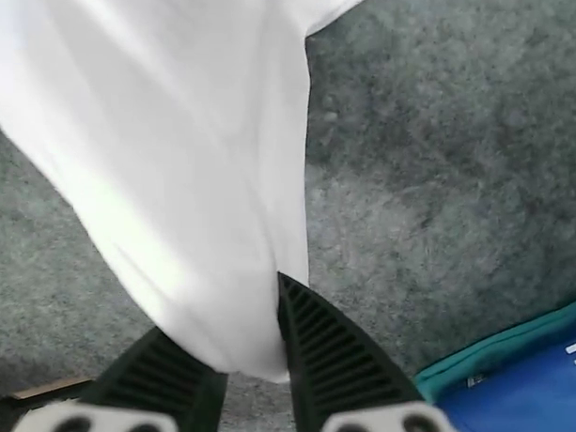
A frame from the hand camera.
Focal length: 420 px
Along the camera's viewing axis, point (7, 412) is 0.269 metres out.
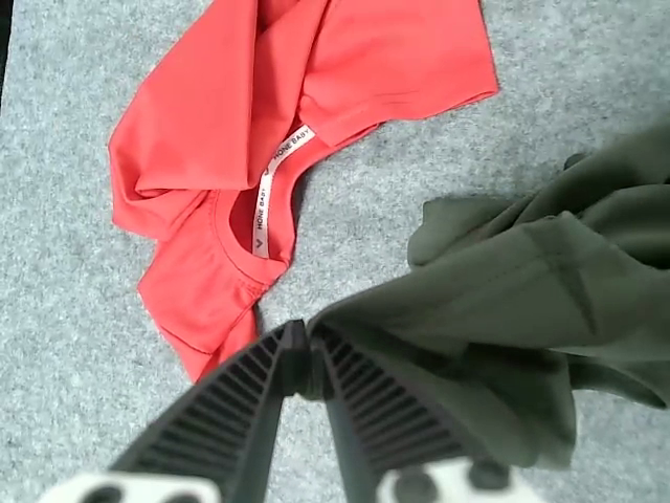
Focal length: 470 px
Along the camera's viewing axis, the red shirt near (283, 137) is 0.263 metres out.
